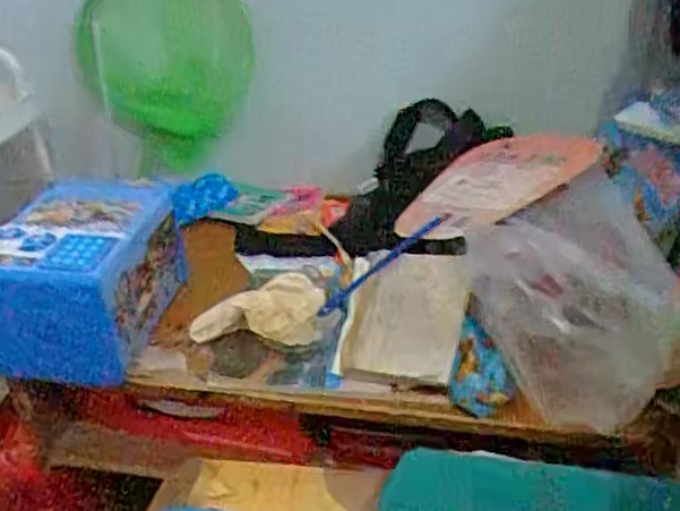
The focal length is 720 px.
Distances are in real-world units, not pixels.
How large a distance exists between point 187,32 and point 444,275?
1.387 ft

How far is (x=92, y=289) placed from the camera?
0.653m

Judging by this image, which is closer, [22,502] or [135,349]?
[135,349]

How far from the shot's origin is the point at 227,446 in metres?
0.790

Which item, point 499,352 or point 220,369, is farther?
point 220,369

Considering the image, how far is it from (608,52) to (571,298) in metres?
0.205

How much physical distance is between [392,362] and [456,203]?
0.607ft

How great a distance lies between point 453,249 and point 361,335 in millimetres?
113

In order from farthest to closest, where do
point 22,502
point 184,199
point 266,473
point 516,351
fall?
point 184,199, point 22,502, point 266,473, point 516,351

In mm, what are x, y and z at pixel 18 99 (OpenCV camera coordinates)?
(-429, -208, 974)

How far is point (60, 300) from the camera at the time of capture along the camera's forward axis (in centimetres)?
66.9

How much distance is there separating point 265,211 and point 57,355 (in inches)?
13.27

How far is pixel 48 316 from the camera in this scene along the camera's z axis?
0.681 meters

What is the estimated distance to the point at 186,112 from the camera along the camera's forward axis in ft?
3.223

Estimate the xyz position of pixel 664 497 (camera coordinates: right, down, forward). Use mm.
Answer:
(233, 174, 515)

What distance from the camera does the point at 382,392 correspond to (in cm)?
63.6

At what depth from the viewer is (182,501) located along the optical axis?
2.178 feet

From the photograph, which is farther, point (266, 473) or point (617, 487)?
point (266, 473)

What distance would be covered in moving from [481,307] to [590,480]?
6.34 inches

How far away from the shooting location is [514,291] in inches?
23.03

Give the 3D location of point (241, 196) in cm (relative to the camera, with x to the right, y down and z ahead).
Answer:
(-13.4, -8.0, 98.7)

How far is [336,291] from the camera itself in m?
0.704

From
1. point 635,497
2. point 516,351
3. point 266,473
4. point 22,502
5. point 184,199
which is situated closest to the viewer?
point 635,497
